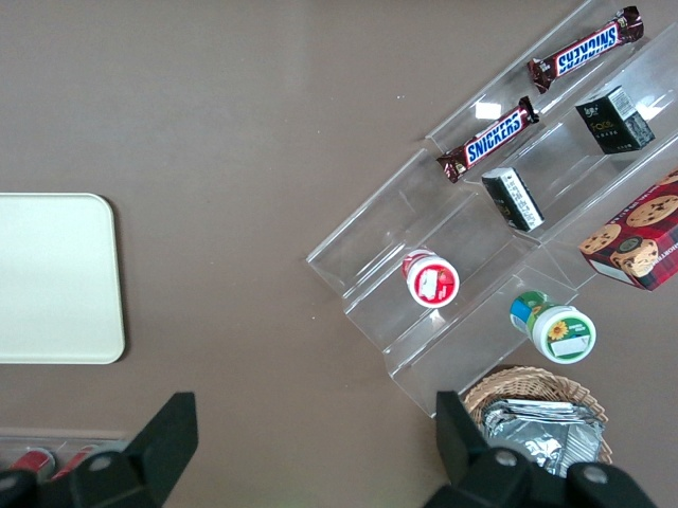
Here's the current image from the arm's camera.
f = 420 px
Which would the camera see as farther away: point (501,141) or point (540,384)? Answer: For point (501,141) versus point (540,384), the deeper object is point (540,384).
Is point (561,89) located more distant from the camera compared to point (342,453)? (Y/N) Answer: N.
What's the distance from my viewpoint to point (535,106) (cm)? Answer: Point (535,106) has a depth from the camera of 55.7 cm.
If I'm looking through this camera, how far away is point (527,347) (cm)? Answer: Point (527,347) appears at a camera distance of 62.5 cm.
